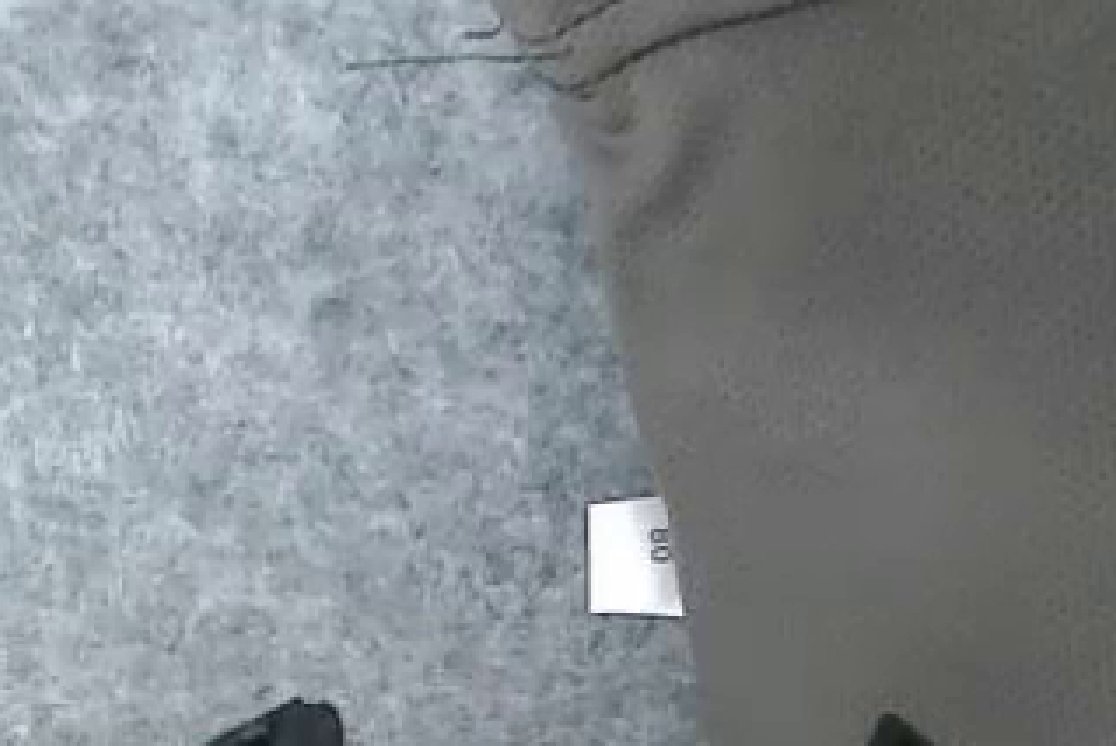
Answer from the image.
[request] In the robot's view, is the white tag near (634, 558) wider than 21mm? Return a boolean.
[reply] False
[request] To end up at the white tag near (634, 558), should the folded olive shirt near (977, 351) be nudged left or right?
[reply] Left
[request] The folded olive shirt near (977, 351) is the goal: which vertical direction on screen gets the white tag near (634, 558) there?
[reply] Up
